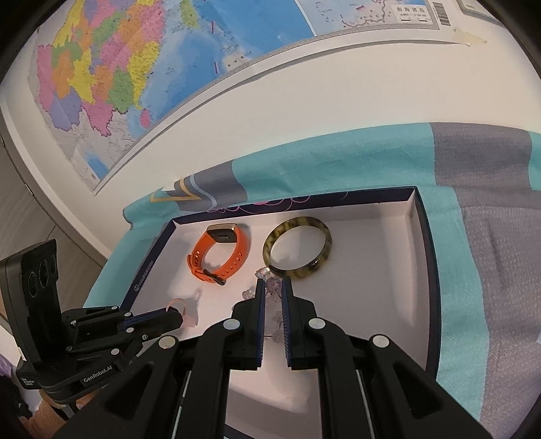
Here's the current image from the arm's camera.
Along the camera's viewing axis, pixel column 271, row 77 is 179 millimetres out.
Seen from the camera, pixel column 398, row 264 lies at a depth of 129 millimetres.
Of the two, pixel column 268, row 313 and pixel column 207, row 305, the one nearest the camera is pixel column 268, row 313.
